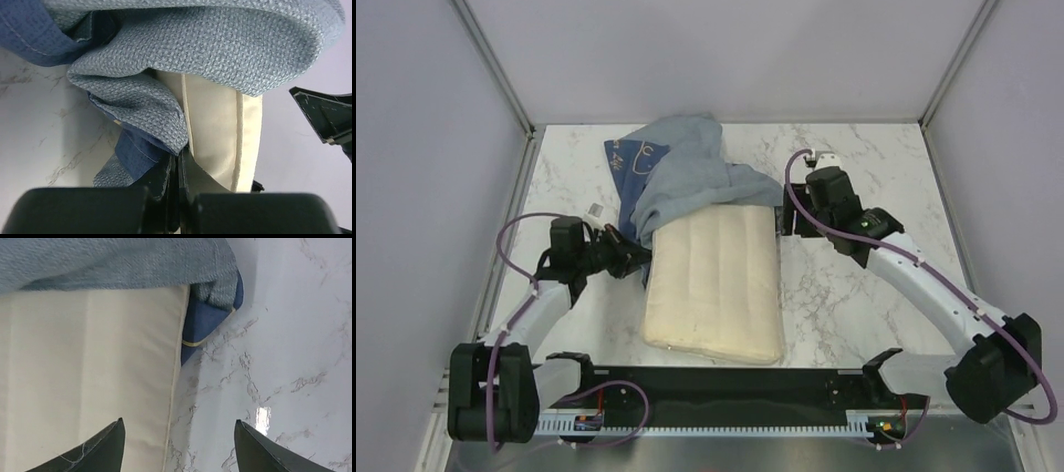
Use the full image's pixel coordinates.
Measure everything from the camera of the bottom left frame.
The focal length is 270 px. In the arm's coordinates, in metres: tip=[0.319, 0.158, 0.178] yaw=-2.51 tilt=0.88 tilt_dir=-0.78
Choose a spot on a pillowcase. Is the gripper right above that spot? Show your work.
Pillowcase: pixel (100, 253)
Where the gripper would land: (207, 408)
Gap right in the image ≈ -0.064 m
Gap up in the image ≈ 0.120 m
Image right, in the arm's axes = (cos(yaw), sin(yaw)) = (cos(-2.51), sin(-2.51)) = (-0.807, -0.590)
Image up, in the arm's axes = (-sin(yaw), cos(yaw)) = (0.590, -0.807)
Move = gap right * image right + gap up * image up = -0.064 * (-0.807, -0.590) + 0.120 * (0.590, -0.807) = (0.122, -0.059) m
New position = tip + move = (0.319, 0.158) + (0.122, -0.059) = (0.441, 0.099) m
Length of the move = sqrt(0.122^2 + (-0.059)^2) = 0.136 m
Lined up (within 0.02 m)? 0.136 >= 0.02, so no
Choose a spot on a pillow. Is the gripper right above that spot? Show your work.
Pillow: pixel (65, 383)
Where the gripper would land: (207, 408)
Gap right in the image ≈ -0.116 m
Gap up in the image ≈ 0.028 m
Image right, in the arm's axes = (cos(yaw), sin(yaw)) = (cos(-2.51), sin(-2.51)) = (-0.807, -0.590)
Image up, in the arm's axes = (-sin(yaw), cos(yaw)) = (0.590, -0.807)
Move = gap right * image right + gap up * image up = -0.116 * (-0.807, -0.590) + 0.028 * (0.590, -0.807) = (0.110, 0.046) m
New position = tip + move = (0.319, 0.158) + (0.110, 0.046) = (0.429, 0.204) m
Length of the move = sqrt(0.110^2 + 0.046^2) = 0.119 m
Lined up (within 0.02 m)? 0.119 >= 0.02, so no
